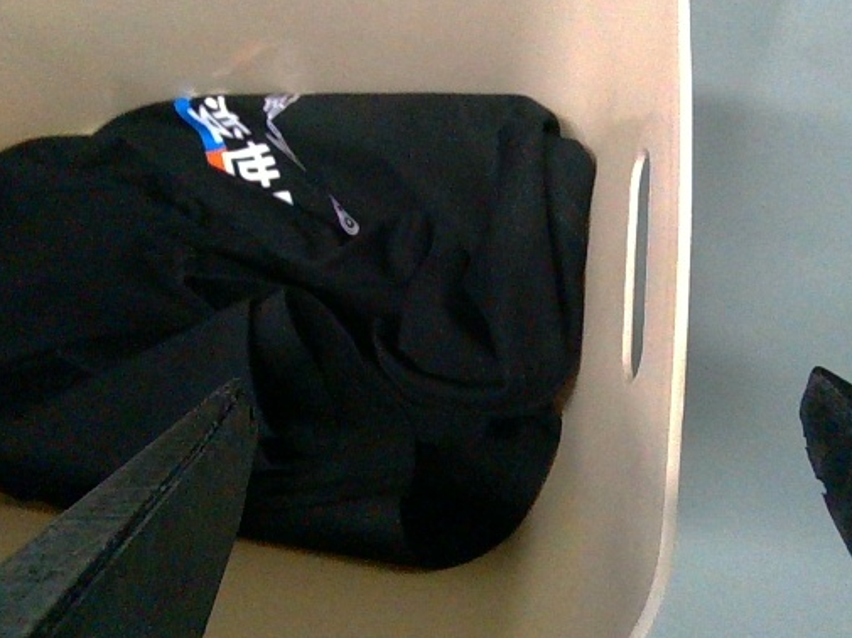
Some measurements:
Q1. Along the approach direction, how far must the gripper still advance to reach the black printed garment seen at (339, 302)? Tell me briefly.
A1. About 0.21 m along the axis.

Q2. Does reaching the black printed garment seen at (339, 302) mean moving the hand left or right? Tell me briefly.
A2. Going by the photo, left.

